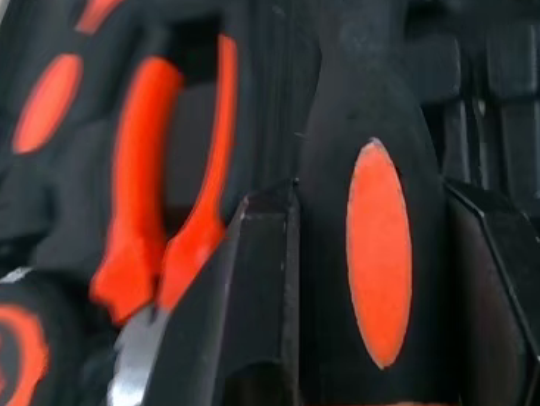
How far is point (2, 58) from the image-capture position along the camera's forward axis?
223mm

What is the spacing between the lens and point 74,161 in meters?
0.184

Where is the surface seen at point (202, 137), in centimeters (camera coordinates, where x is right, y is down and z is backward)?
(-1.9, -1.9, -16.8)

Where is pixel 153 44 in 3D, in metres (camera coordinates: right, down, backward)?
(-0.037, -0.051, -0.188)

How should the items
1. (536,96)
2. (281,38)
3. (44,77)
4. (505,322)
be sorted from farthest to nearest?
(44,77) > (281,38) > (536,96) > (505,322)

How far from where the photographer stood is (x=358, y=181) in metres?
0.079

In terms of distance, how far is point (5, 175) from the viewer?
199mm

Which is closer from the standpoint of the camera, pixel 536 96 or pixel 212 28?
pixel 536 96

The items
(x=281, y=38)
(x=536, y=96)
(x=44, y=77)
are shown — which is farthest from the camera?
(x=44, y=77)

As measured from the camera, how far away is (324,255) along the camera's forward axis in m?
0.078

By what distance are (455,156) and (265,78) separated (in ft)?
0.181

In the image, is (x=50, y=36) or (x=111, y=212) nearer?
(x=111, y=212)

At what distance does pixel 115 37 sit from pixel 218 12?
38 mm

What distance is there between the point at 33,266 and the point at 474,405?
0.147 metres

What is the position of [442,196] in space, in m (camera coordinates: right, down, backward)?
(0.024, -0.001, -0.081)

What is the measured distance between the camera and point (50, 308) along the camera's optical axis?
17.0 cm

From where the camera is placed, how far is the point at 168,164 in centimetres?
17.2

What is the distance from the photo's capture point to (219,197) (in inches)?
5.96

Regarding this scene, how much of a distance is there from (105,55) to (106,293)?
0.272 feet

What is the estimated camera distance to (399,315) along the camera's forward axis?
0.240 ft

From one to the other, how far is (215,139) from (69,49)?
79 mm

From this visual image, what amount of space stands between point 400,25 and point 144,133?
3.88 inches

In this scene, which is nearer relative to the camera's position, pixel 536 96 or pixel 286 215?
pixel 286 215
